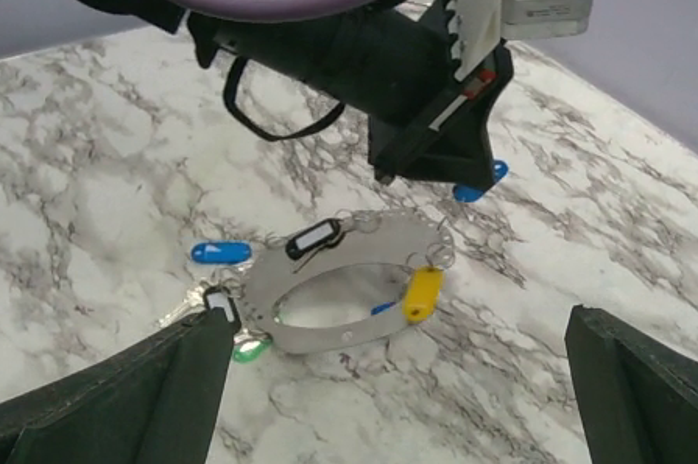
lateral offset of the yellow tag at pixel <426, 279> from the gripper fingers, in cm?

1.2 cm to the right

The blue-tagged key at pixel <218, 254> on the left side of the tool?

yes

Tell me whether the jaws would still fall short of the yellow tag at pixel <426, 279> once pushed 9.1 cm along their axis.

yes

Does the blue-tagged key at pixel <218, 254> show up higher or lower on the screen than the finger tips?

higher

